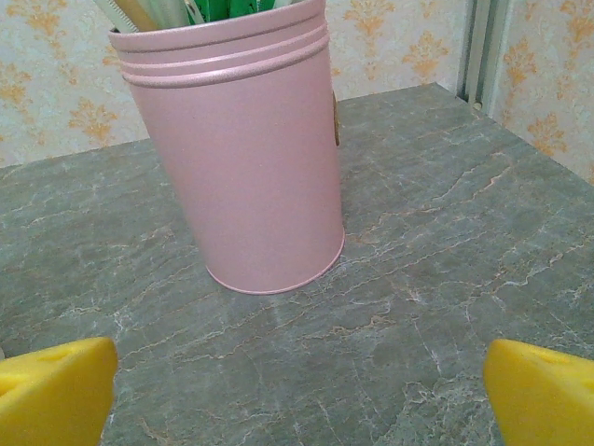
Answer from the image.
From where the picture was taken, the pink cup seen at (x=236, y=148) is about 17 centimeters away.
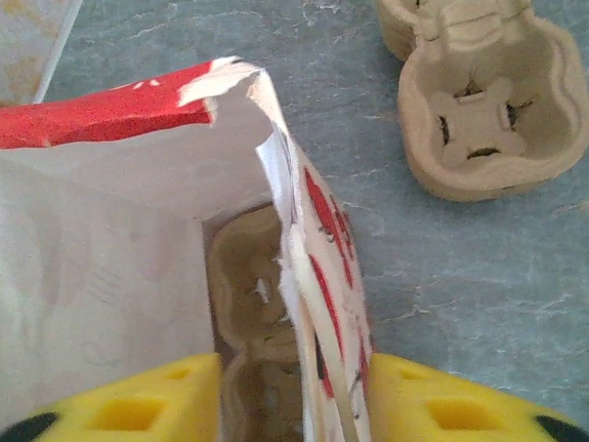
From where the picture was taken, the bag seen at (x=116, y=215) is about 22 centimeters away.
